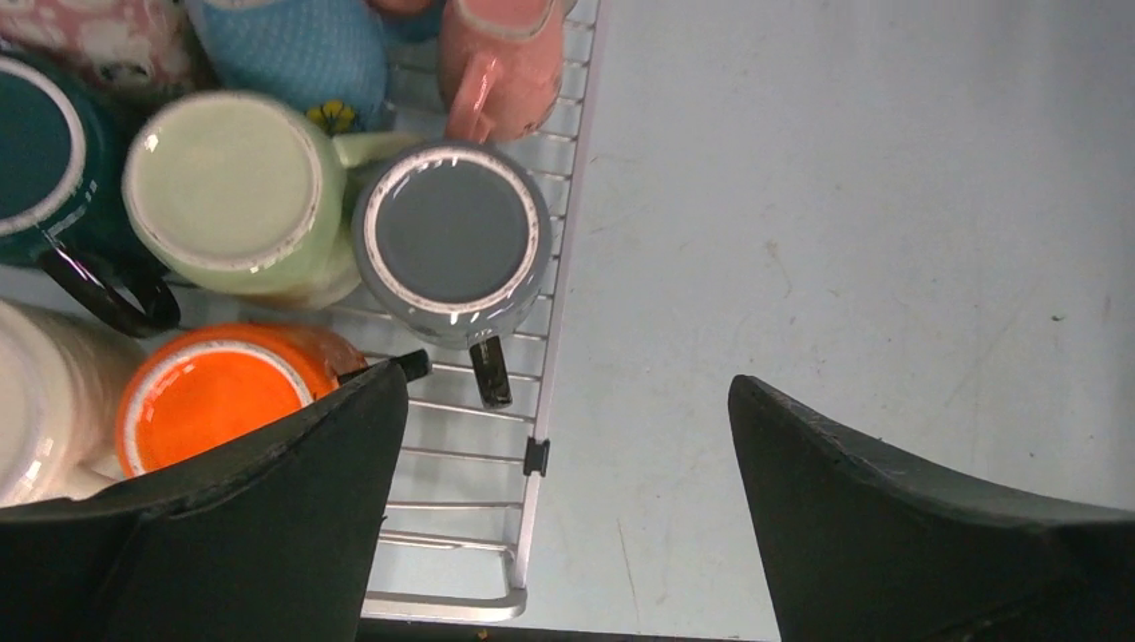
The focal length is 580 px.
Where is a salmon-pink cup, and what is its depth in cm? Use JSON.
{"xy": [502, 36], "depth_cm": 24.9}
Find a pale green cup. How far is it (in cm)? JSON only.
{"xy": [234, 179], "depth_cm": 22.6}
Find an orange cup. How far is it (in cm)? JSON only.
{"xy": [238, 373], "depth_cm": 22.4}
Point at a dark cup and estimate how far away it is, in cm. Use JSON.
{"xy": [68, 237], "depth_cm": 22.3}
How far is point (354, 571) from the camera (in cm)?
11.8
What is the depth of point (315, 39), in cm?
24.3
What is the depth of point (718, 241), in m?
0.396
